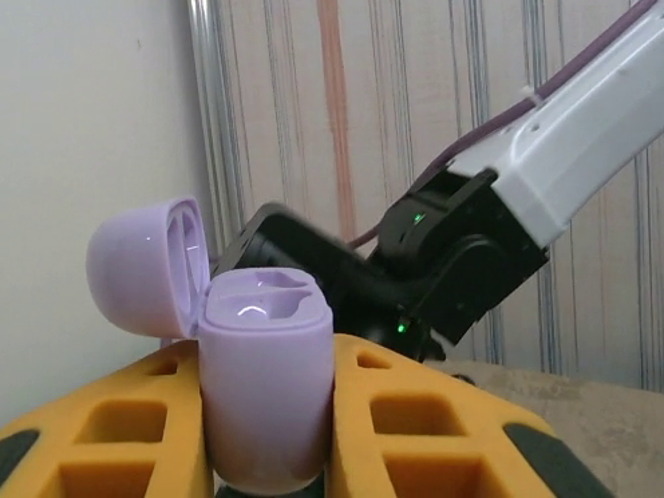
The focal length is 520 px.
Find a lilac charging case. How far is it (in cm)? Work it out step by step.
Location: (259, 323)
Edges: (145, 209), (326, 460)
Span in pixels = sqrt((326 - 145)^2 + (460 - 209)^2) = 309 px
True span ≈ 4.5 cm
Distance = focal length * true span / span in pixels = 520 * 4.5 / 309 = 7.6 cm
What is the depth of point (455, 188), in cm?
29.4
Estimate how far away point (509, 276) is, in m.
0.260
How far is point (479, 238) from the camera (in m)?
0.258
